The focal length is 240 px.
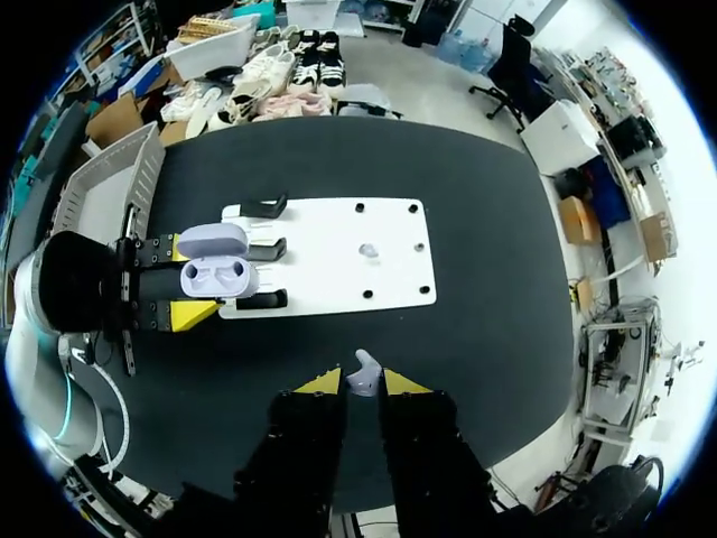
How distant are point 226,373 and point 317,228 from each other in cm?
23.7

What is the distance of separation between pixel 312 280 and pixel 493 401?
363 mm

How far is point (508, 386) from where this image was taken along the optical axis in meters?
0.338

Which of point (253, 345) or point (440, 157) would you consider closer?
point (253, 345)

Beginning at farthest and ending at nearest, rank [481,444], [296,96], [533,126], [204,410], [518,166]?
[533,126] > [296,96] > [518,166] > [481,444] > [204,410]

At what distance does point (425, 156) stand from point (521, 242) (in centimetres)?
24.8

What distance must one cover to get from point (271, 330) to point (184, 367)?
155 mm

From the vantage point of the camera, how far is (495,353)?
0.340m

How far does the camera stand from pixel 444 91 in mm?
1489

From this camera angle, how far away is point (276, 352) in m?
0.283

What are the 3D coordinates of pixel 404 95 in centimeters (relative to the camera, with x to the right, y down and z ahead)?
(31.8, -142.5, 138.4)

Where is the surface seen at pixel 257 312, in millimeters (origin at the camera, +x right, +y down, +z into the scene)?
(-137, 40, 281)

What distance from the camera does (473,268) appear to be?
0.351 metres

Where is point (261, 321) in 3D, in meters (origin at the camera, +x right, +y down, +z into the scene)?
(-0.133, 0.052, 0.285)

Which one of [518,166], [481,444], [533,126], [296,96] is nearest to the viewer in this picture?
[481,444]

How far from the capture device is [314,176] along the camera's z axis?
328 millimetres

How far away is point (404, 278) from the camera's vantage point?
1.050ft

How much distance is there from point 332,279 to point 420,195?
196mm

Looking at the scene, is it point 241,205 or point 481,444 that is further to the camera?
point 481,444

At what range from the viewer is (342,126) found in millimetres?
353

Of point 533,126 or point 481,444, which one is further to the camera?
point 533,126

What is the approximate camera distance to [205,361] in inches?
10.28

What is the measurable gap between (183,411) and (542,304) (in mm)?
666
